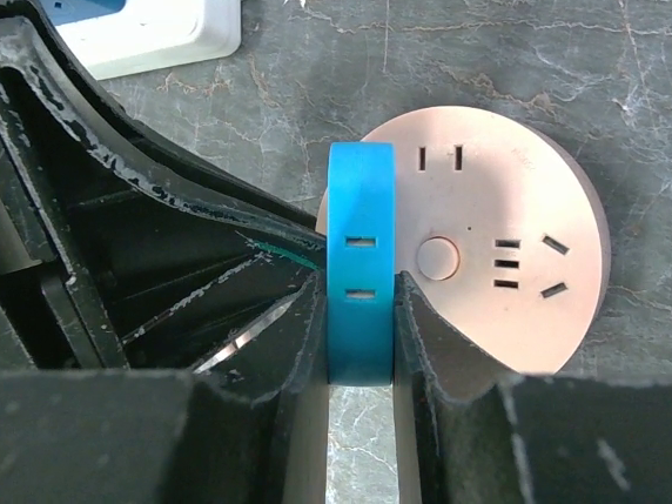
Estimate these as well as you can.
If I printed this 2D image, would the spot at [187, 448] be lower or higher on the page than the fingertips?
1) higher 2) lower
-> 2
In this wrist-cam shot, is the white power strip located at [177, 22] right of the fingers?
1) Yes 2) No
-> 2
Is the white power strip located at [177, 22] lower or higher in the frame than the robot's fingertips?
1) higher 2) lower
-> 1
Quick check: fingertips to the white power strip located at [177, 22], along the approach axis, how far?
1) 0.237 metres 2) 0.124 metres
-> 2
